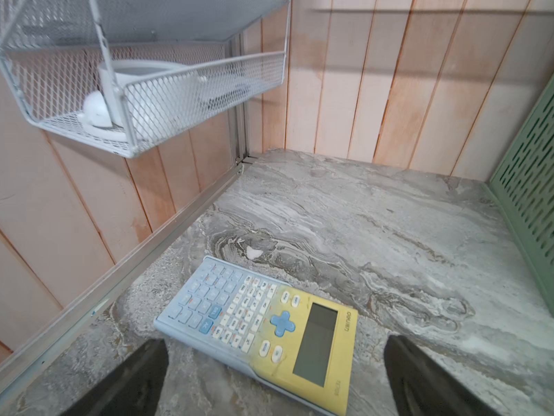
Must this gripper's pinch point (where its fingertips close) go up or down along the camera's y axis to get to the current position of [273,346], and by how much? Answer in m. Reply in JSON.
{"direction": "down", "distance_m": 0.048}

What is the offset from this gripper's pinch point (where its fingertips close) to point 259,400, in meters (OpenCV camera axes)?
(-0.012, 0.077, 0.071)

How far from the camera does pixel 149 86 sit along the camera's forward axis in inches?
6.63

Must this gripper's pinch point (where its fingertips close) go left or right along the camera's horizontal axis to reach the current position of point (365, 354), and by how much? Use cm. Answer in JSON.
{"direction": "right", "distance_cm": 7.3}

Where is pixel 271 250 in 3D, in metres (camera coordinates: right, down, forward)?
(-0.007, 0.048, 0.280)

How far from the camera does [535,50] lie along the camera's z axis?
322 millimetres

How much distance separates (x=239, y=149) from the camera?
0.52 m

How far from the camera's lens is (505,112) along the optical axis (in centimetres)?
36.3

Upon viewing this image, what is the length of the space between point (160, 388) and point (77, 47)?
0.942 ft

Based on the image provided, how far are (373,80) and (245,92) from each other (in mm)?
238

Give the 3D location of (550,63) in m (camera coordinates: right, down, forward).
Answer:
(0.370, -0.183, 0.323)

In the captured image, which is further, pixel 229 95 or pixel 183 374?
pixel 229 95

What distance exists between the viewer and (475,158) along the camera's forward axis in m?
0.40

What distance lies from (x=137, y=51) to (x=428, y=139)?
0.46 meters

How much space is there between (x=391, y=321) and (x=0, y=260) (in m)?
0.36

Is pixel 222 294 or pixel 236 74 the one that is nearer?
pixel 222 294

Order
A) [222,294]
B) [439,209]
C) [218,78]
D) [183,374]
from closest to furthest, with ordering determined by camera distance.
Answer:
1. [183,374]
2. [222,294]
3. [218,78]
4. [439,209]

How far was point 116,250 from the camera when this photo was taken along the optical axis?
12.42 inches

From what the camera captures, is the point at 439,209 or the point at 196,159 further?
the point at 196,159

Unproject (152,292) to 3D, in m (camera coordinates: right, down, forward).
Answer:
(-0.125, 0.080, 0.232)

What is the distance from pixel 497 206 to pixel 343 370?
35.6cm

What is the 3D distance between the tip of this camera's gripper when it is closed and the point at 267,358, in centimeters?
9.4

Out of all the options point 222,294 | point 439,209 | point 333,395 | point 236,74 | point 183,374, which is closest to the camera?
point 333,395

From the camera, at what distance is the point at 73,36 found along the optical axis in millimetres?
212

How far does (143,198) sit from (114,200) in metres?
0.04

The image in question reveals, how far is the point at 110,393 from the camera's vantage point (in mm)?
62

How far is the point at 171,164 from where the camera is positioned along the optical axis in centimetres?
37.5
